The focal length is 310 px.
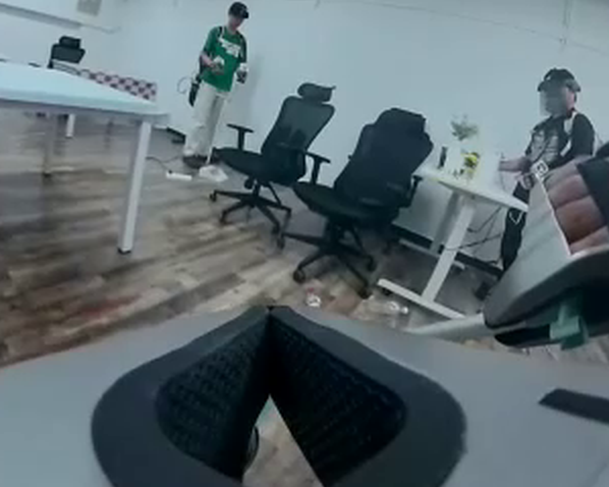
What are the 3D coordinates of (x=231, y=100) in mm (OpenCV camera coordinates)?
(-876, -1697, 3351)

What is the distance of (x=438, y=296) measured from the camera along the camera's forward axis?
2.033 metres

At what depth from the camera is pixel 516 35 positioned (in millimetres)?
1985

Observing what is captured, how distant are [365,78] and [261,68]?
1.244 metres

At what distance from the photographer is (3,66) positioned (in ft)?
3.181

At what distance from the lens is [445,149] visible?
211.8cm

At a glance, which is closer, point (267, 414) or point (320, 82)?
point (267, 414)

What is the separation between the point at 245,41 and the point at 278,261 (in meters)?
2.466

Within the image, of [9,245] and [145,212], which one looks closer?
[9,245]

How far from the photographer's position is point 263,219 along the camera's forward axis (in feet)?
7.631

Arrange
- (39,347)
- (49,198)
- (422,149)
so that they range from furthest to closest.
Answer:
(422,149)
(49,198)
(39,347)

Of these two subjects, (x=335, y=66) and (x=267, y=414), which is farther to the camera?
(x=335, y=66)

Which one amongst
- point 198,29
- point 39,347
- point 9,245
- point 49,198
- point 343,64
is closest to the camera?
point 39,347

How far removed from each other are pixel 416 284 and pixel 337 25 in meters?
2.533

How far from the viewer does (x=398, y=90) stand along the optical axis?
254.4 centimetres

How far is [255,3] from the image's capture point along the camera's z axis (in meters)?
2.896

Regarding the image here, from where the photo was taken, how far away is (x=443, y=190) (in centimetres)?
265.9

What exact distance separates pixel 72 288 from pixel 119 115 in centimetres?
72.8

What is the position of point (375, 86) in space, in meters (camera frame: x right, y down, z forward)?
(0.708, -1.436, 2.623)

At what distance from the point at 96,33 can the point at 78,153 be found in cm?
380.0

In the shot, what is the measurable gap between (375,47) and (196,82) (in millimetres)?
1911

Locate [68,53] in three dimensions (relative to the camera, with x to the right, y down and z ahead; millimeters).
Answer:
(-3162, -2361, 2850)

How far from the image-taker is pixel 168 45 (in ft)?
11.894
